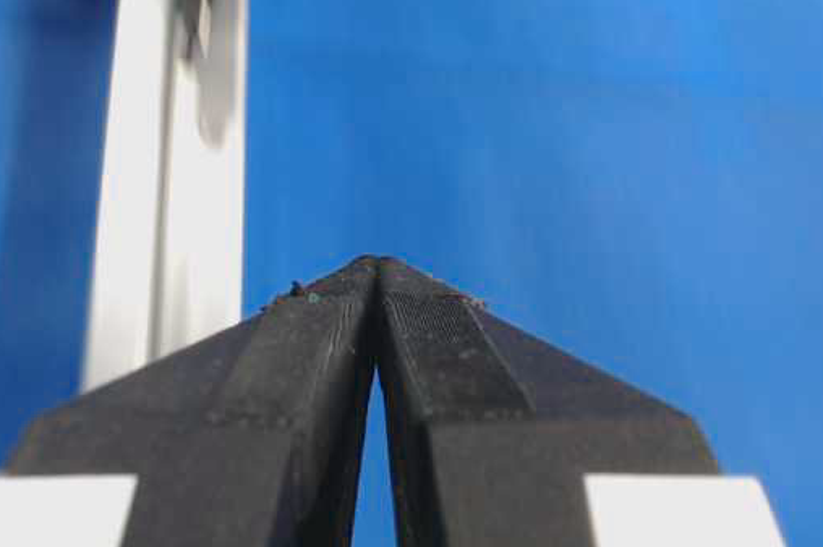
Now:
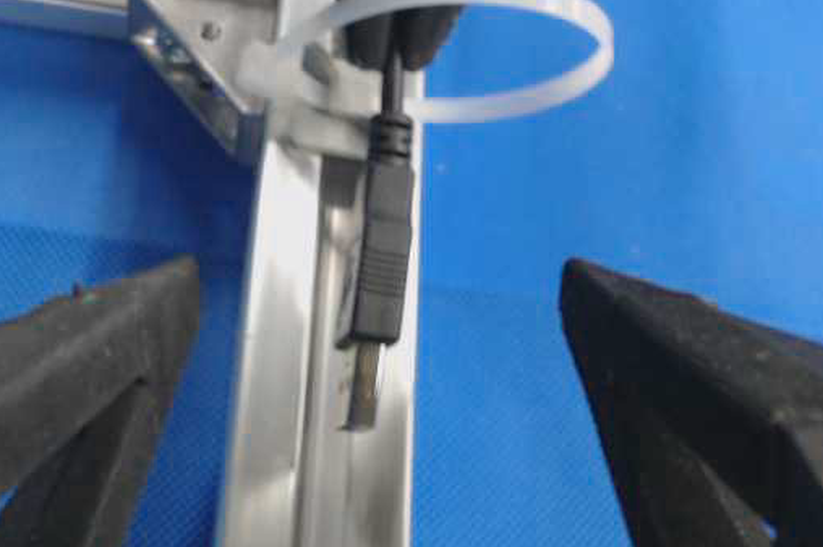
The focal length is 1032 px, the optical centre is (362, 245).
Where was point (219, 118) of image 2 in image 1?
out of view
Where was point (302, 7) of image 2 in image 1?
out of view
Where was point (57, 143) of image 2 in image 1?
out of view
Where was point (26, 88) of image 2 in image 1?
out of view
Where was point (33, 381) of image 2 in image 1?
on the gripper
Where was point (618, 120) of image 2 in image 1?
out of view
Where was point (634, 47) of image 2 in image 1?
out of view
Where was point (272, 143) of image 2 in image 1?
out of view
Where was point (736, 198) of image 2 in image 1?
out of view
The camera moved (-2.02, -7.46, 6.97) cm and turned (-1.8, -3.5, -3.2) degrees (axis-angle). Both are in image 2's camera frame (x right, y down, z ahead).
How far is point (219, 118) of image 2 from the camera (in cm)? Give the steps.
Match in image 1: out of view, so can't triangulate
Depth ≈ 21.2 cm
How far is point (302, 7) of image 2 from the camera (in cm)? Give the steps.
Match in image 1: out of view, so can't triangulate
Depth ≈ 20.3 cm
